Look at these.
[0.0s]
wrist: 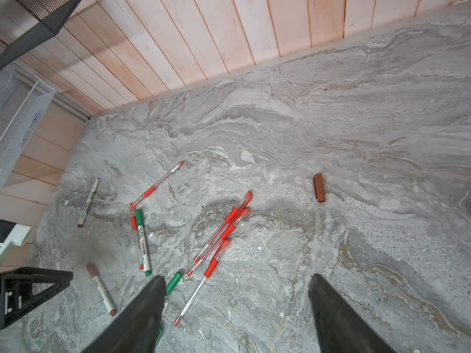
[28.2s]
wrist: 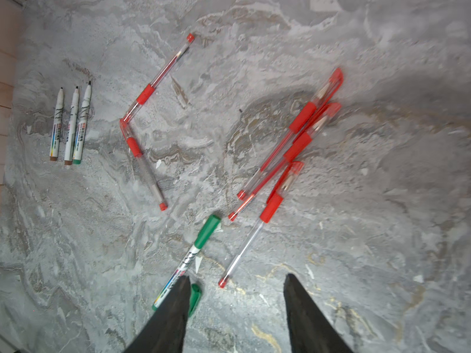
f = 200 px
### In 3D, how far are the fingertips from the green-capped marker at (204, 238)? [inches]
5.2 inches

